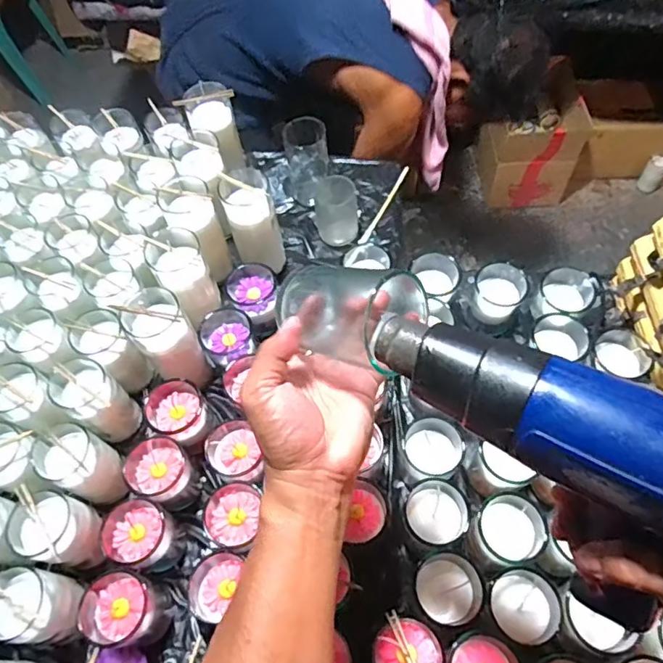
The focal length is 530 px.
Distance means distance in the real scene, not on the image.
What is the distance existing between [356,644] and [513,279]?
495mm

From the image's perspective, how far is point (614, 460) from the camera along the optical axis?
10.45 inches

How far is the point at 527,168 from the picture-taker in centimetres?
163.3

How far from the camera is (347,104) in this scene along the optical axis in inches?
41.42

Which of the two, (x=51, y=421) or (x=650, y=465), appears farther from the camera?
(x=51, y=421)

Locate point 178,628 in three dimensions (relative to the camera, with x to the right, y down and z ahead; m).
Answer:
(-0.176, 0.340, 0.605)

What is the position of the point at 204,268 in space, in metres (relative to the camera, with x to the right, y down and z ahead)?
(-0.172, -0.085, 0.712)

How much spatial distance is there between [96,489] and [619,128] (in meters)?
1.745

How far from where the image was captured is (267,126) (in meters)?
1.159

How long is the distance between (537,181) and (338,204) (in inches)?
42.95

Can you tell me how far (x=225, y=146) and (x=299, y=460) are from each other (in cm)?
65.0

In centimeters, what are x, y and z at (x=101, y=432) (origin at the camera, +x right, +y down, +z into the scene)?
(-29.6, 13.0, 67.8)

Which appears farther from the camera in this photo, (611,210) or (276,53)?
(611,210)

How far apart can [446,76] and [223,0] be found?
45.2 centimetres

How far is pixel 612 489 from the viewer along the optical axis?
0.887 ft

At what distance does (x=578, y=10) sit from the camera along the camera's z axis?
1.239 metres

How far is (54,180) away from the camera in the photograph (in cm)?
83.3

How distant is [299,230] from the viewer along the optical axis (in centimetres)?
86.8

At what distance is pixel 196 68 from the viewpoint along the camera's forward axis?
1080 mm

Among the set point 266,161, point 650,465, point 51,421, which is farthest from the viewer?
point 266,161

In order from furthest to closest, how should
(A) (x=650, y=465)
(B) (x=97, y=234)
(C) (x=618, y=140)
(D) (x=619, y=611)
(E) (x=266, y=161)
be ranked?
1. (C) (x=618, y=140)
2. (E) (x=266, y=161)
3. (B) (x=97, y=234)
4. (D) (x=619, y=611)
5. (A) (x=650, y=465)

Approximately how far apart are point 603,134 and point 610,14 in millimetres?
485
